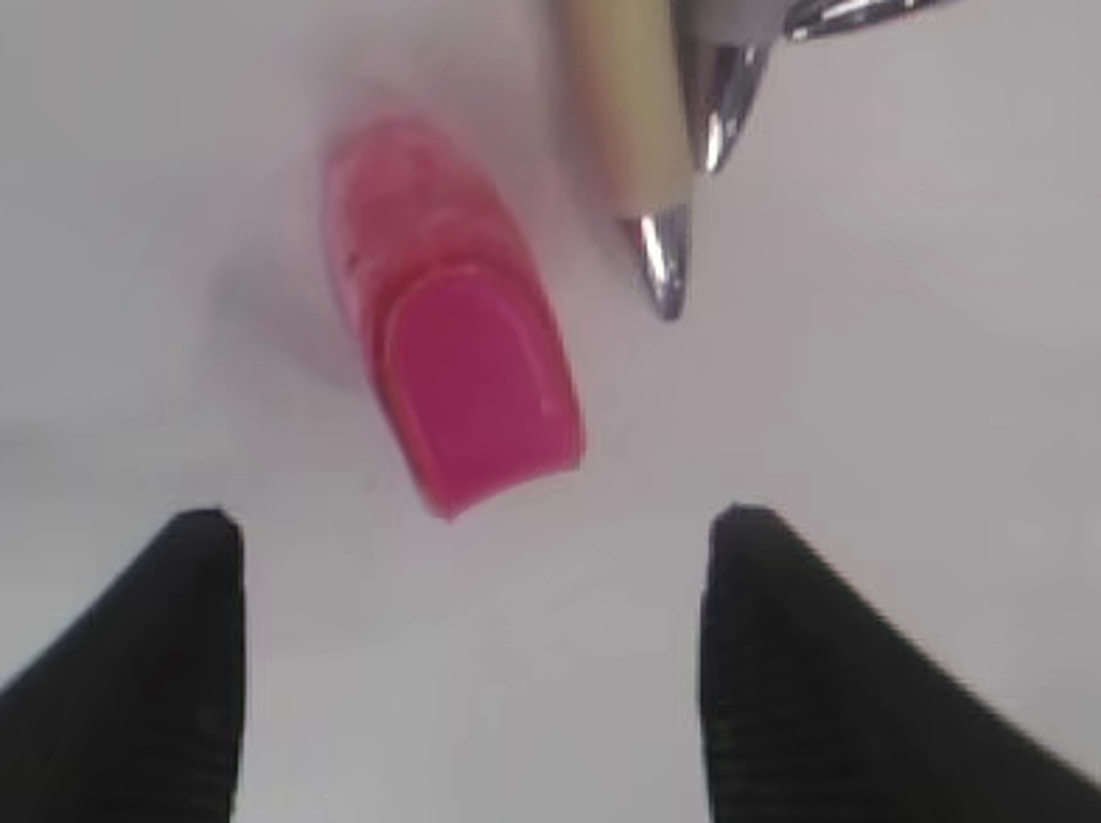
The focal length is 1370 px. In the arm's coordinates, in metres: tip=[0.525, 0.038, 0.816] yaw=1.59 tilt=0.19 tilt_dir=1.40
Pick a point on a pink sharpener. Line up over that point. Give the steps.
Pink sharpener: pixel (435, 272)
Going straight down, the gripper lands at: (446, 497)
Error right in the picture ≈ -0.001 m
Error up in the picture ≈ 0.024 m
Picture right, in the arm's axes = (cos(yaw), sin(yaw)) = (cos(1.59), sin(1.59)) = (-0.019, 1.000)
Picture up, in the arm's axes = (-sin(yaw), cos(yaw)) = (-1.000, -0.019)
Move = error right * picture right + error up * picture up = -0.001 * (-0.019, 1.000) + 0.024 * (-1.000, -0.019) = (-0.024, -0.001) m
Target = tip + move = (0.525, 0.038) + (-0.024, -0.001) = (0.501, 0.037) m
Distance to move = sqrt((-0.024)^2 + (-0.001)^2) = 0.024 m
Lined up to begin with (within 0.02 m)? 0.024 >= 0.02, so no
